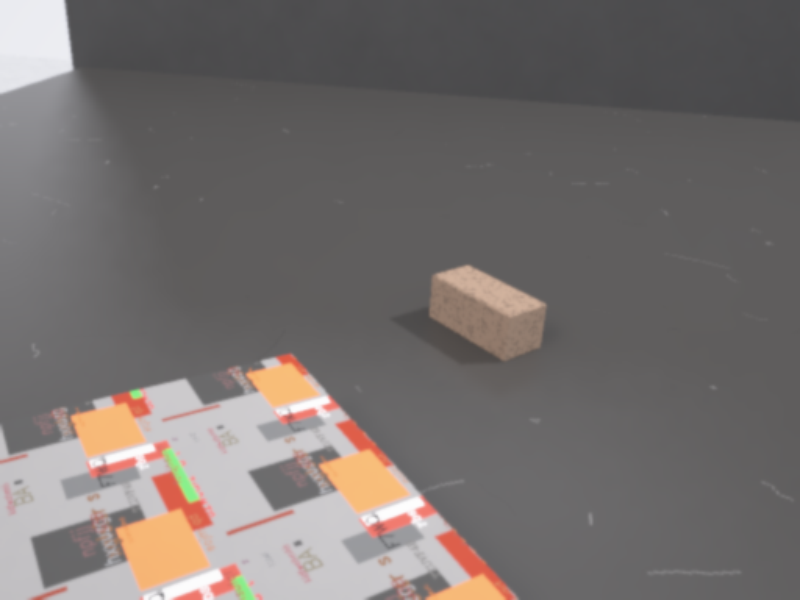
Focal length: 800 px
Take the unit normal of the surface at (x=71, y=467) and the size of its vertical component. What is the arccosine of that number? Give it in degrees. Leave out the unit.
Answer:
0
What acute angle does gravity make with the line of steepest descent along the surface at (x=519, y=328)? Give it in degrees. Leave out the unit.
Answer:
0
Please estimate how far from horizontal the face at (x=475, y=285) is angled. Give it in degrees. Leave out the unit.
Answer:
0
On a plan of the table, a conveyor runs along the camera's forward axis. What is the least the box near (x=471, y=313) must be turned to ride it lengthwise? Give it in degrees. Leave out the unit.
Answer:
39
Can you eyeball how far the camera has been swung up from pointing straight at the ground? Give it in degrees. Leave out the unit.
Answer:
64
